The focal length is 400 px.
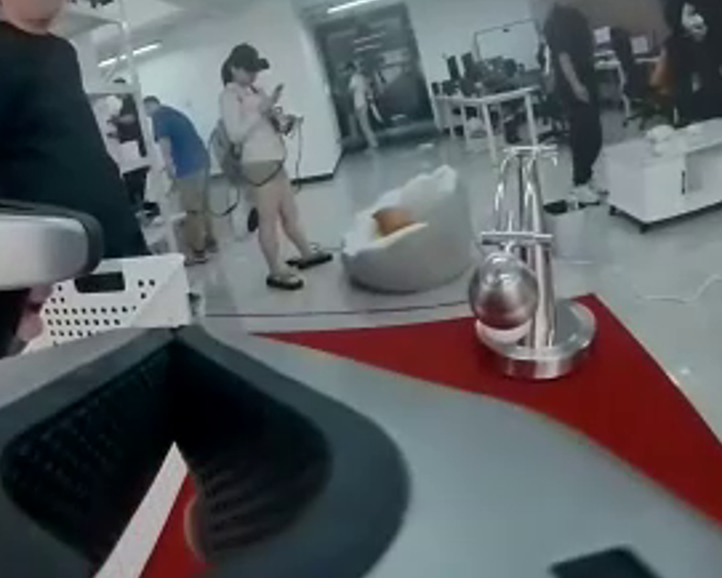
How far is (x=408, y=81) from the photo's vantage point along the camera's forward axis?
501.2cm

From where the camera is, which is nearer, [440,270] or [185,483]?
[185,483]

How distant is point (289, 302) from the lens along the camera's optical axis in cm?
261.0

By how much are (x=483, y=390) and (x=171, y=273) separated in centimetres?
38.4

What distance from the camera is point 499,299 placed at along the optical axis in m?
0.37

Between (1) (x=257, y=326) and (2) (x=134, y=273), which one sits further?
(1) (x=257, y=326)

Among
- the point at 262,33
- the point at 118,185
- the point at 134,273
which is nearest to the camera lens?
the point at 134,273

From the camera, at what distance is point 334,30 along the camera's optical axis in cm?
457.3

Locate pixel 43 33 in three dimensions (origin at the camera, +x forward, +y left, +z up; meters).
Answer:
(0.675, 0.806, 0.644)

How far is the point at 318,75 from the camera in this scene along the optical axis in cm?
480.1

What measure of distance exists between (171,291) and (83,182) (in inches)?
25.59

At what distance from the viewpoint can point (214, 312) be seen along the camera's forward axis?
2.57m

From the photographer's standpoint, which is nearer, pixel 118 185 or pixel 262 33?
pixel 118 185

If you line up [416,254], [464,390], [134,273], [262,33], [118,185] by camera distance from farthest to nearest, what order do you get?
1. [262,33]
2. [416,254]
3. [118,185]
4. [464,390]
5. [134,273]

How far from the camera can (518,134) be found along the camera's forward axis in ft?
16.78

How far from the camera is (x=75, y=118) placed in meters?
0.76

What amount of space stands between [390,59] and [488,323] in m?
5.32

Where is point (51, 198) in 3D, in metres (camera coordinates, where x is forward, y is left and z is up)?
(0.711, 0.678, 0.161)

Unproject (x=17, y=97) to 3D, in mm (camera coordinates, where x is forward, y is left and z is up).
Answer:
(591, 742, 384)

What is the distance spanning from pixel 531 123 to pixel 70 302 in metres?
4.96

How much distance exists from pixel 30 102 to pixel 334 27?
490.7 centimetres

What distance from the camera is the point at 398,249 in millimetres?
2343

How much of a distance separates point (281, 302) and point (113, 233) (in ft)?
5.72
